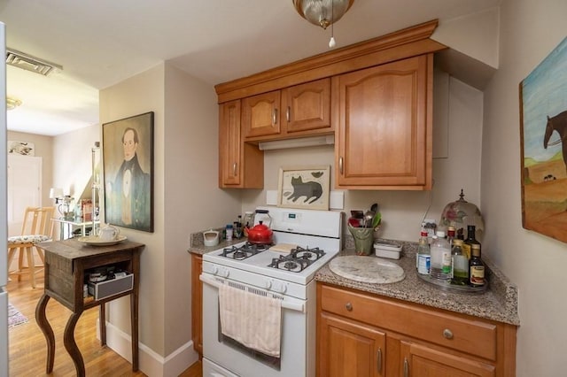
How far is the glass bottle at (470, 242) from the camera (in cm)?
113.9
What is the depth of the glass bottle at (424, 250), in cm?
128.0
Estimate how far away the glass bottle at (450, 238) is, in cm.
120.5
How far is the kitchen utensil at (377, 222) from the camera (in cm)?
166.2
